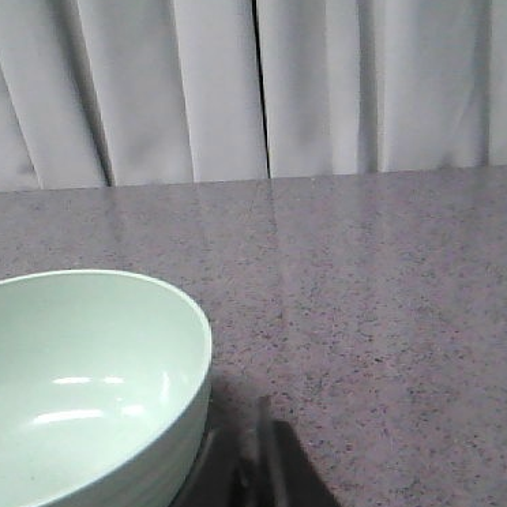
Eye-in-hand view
Which way should the end effector shift to line up with the bowl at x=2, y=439, left or right? left
How far forward, along the gripper's axis, is the bowl from the tips of the jaws (m)? about 0.245 metres
